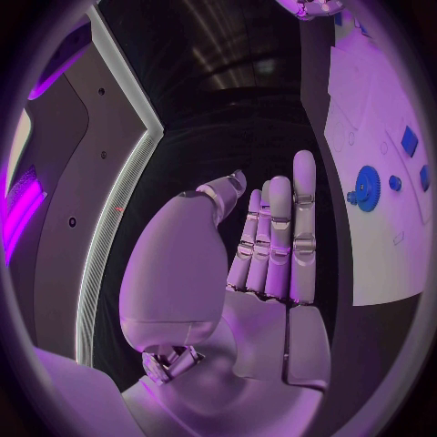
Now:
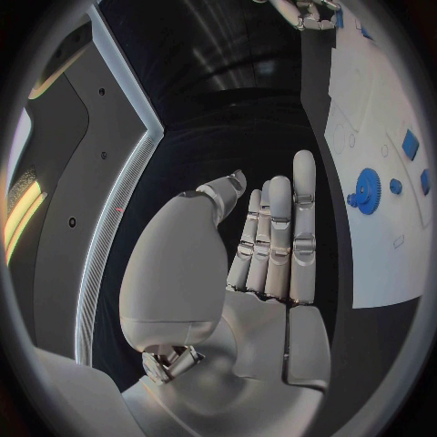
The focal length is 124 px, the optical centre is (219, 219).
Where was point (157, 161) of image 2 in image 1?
[157, 161]
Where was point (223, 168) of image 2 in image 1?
[223, 168]
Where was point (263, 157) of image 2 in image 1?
[263, 156]
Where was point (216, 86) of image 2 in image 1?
[215, 85]
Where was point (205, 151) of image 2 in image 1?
[205, 150]
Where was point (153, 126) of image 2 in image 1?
[153, 125]
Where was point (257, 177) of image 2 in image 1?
[257, 176]
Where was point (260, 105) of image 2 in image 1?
[260, 104]
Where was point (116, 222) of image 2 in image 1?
[117, 222]
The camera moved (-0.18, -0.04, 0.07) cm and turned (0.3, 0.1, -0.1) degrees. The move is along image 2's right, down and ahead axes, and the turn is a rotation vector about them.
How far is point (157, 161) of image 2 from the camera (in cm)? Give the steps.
In image 1: (157, 161)
Lens distortion: too large to triangulate
Depth by eye ≈ 132.6 cm
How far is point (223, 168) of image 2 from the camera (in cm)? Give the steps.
In image 1: (223, 168)
Lens distortion: too large to triangulate
Depth by eye ≈ 89.4 cm
